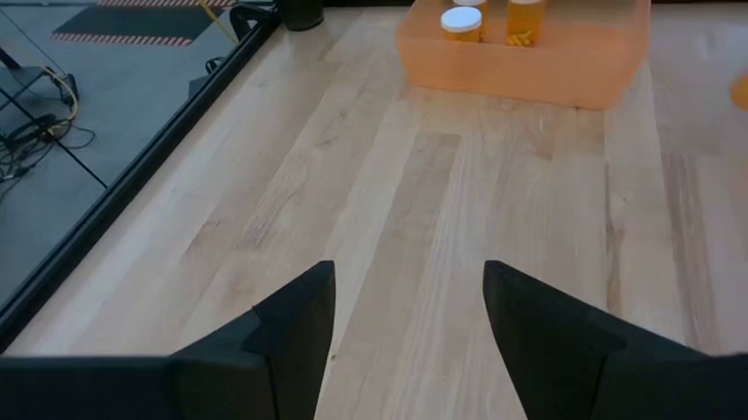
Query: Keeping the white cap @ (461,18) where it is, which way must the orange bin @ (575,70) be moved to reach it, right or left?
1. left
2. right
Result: 1
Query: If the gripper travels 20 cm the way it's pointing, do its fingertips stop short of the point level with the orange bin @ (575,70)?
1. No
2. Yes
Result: 2
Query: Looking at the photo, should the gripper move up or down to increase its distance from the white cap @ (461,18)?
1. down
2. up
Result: 1
